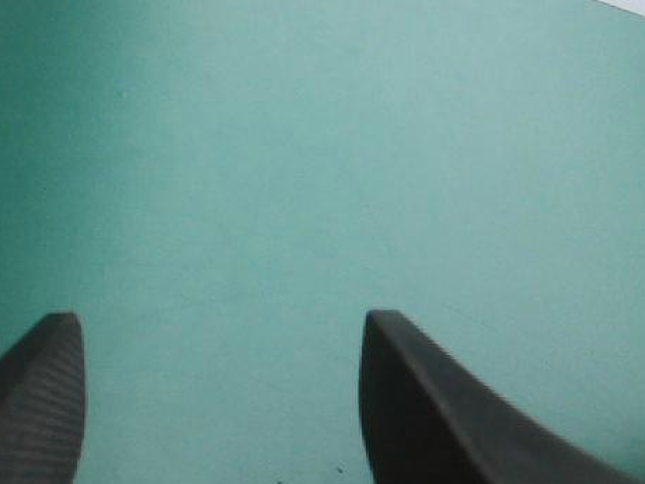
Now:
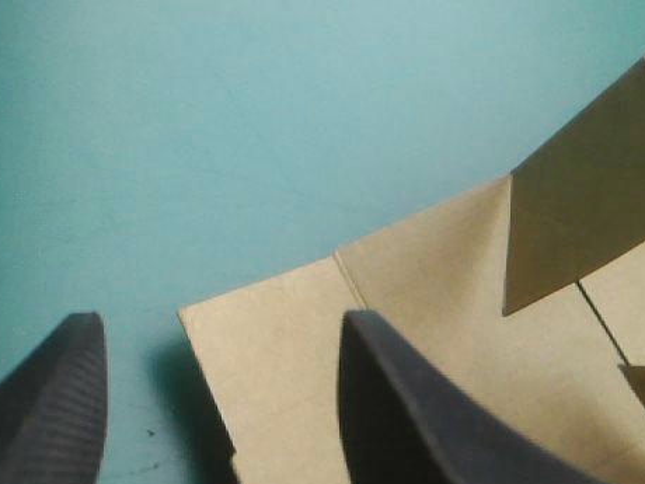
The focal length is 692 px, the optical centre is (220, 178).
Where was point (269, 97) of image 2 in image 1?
[391, 191]
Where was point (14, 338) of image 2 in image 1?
[140, 388]
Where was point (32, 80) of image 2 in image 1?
[178, 149]
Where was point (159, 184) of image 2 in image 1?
[281, 261]
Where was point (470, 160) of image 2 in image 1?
[585, 280]
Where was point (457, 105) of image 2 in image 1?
[575, 224]
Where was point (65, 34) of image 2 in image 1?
[210, 110]
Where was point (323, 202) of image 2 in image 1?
[435, 301]
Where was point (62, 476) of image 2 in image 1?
on the gripper
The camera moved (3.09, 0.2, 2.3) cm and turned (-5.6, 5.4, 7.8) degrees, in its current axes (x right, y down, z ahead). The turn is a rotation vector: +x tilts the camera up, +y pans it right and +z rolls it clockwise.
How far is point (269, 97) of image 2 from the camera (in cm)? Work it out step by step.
Match in image 1: (391, 191)
Lens distortion: small
Corrected for the turn = (391, 191) rotated by (5.6, -5.4, -7.8) degrees = (320, 105)
Disparity in x = 320 - 269 = 51 px
Pixels from centre = 320 - 220 = 100 px
Depth = (focal length * move right - pixels from centre * move ahead) / disparity = (692 * 3.09 - 100 * 2.3) / 51 = (2138.28 - 230) / 51 = 1908.28 / 51 = 37.4 cm
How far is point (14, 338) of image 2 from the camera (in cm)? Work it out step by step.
Match in image 1: (140, 388)
Lens distortion: small
Corrected for the turn = (140, 388) rotated by (5.6, -5.4, -7.8) degrees = (101, 332)
Disparity in x = 101 - 14 = 87 px
Pixels from centre = 101 - 220 = -119 px
Depth = (focal length * move right - pixels from centre * move ahead) / disparity = (692 * 3.09 - (-119) * 2.3) / 87 = (2138.28 - (-273.7)) / 87 = 2411.98 / 87 = 27.7 cm
